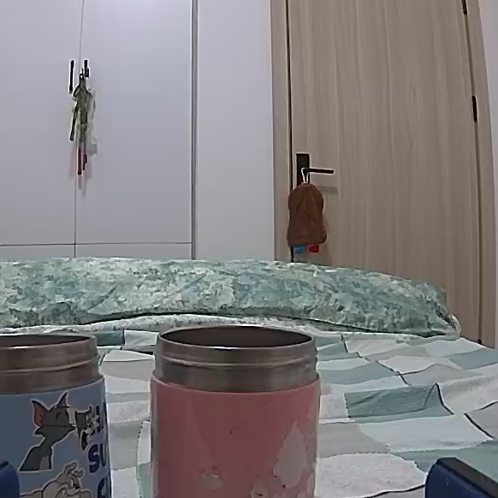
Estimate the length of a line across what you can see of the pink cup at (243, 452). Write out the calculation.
Actual size ≈ 7.9 cm
Edge pixels: (151, 452), (317, 452)
Size in the image = 317 − 151 = 166 px
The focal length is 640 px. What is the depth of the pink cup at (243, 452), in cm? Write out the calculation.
Depth = focal length × actual size ÷ size in the image = 640 × 7.9 ÷ 166 = 30.5 cm
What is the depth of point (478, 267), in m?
2.538
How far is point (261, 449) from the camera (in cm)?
28.1
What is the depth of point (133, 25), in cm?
234.7
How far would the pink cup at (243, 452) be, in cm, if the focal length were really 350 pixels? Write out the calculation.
Depth = focal length × actual size ÷ size in the image = 350 × 7.9 ÷ 166 = 16.7 cm
